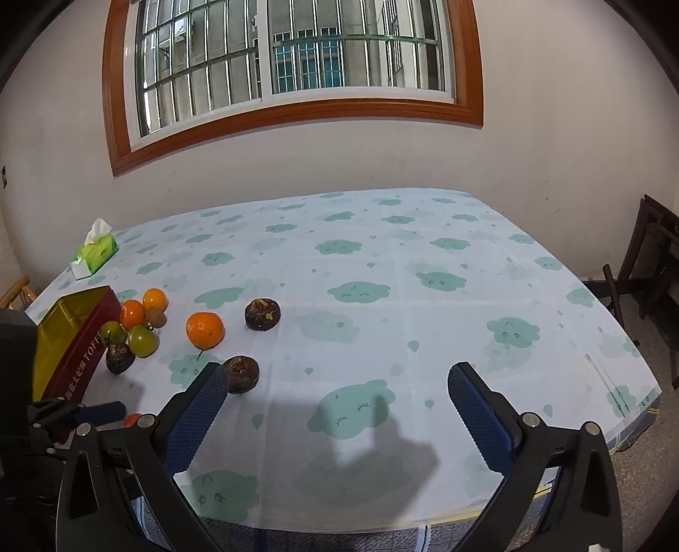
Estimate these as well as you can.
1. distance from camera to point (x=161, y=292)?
291 mm
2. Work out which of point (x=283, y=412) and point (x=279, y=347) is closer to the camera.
point (x=283, y=412)
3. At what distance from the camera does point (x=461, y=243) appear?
398 mm
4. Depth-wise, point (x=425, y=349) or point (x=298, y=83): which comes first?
point (x=425, y=349)
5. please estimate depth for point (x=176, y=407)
70 mm
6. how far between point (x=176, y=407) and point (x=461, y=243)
435 mm
